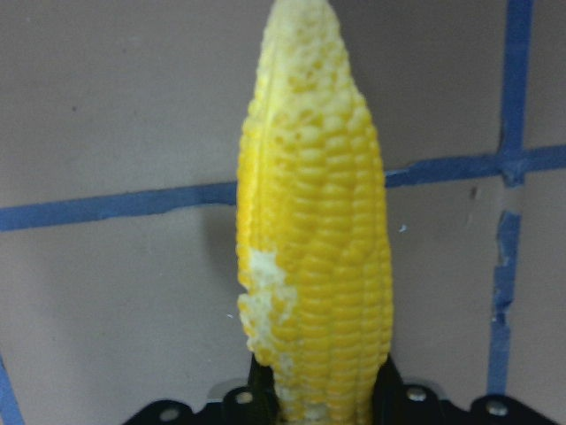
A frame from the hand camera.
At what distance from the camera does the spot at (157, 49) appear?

15.3 centimeters

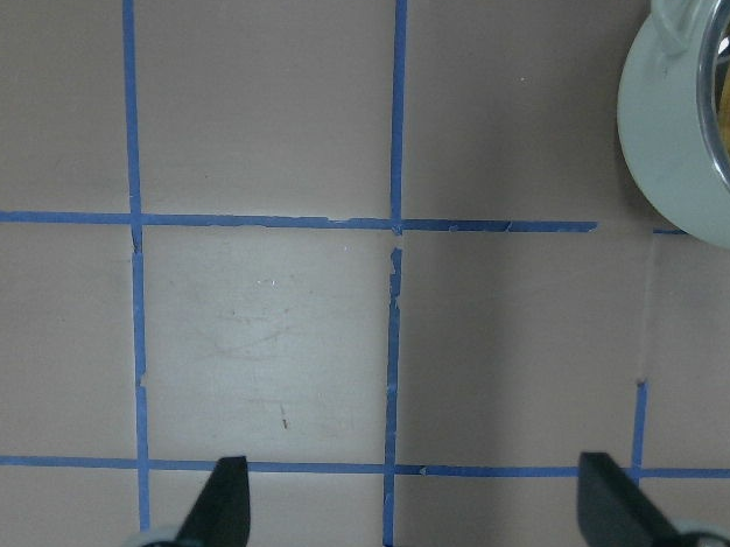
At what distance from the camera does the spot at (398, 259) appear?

49.7 centimeters

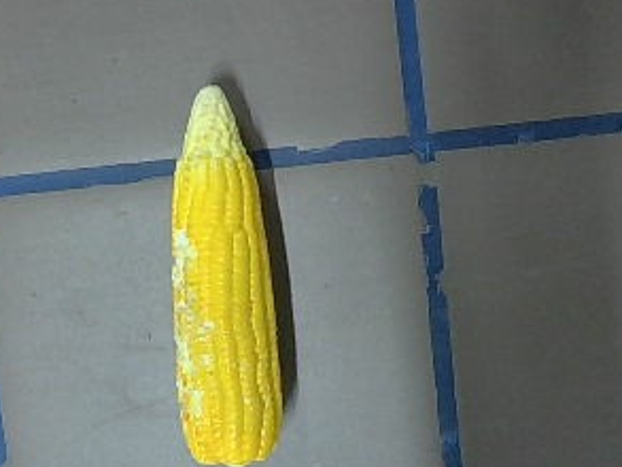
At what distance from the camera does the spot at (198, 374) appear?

47.0 centimeters

